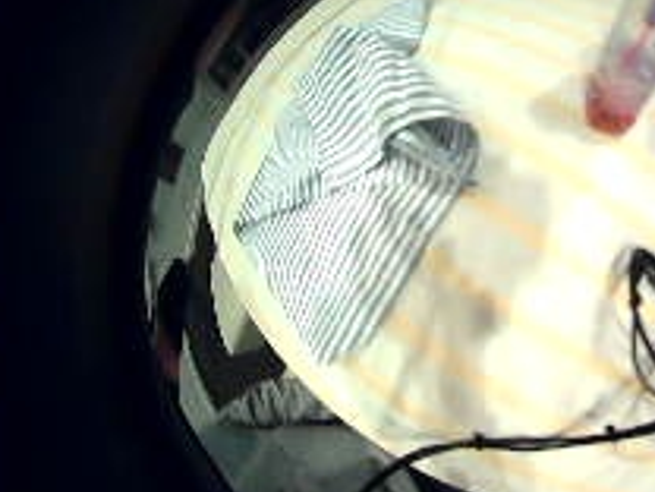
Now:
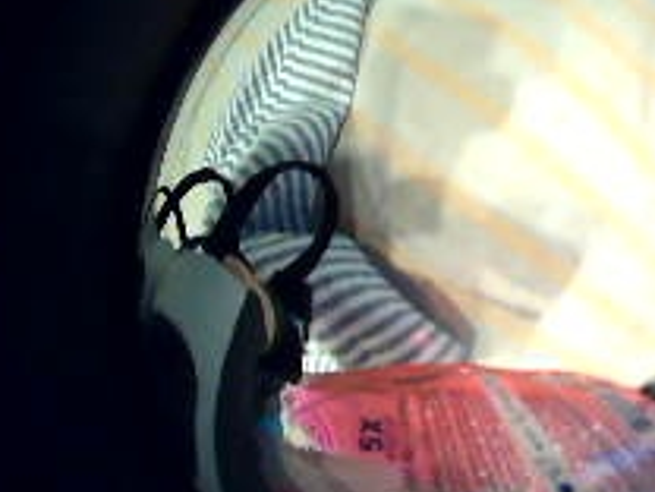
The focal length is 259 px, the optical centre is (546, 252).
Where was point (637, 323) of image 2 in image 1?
[644, 159]
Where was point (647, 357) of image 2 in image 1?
out of view
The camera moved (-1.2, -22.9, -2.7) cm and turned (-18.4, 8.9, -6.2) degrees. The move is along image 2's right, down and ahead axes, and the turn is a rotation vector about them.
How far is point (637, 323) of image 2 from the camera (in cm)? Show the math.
Same point in image 1: (644, 159)
Lens distortion: too large to triangulate
Estimated depth: about 24.1 cm
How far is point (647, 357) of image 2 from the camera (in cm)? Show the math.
Same point in image 1: out of view, so can't triangulate
Estimated depth: about 25.8 cm
